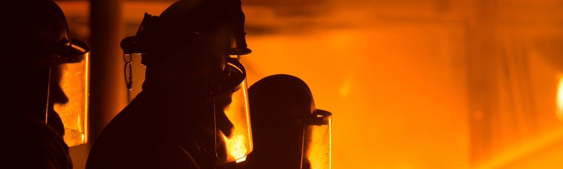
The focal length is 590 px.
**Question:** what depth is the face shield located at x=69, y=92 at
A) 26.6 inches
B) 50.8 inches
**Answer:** B) 50.8 inches

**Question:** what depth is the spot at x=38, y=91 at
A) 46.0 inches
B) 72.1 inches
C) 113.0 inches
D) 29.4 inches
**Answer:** A) 46.0 inches

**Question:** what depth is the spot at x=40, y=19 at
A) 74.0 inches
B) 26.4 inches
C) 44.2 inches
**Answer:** C) 44.2 inches

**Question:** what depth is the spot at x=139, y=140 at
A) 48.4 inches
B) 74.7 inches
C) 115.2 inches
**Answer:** A) 48.4 inches

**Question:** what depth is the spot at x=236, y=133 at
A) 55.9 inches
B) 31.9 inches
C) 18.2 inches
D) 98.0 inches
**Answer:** A) 55.9 inches

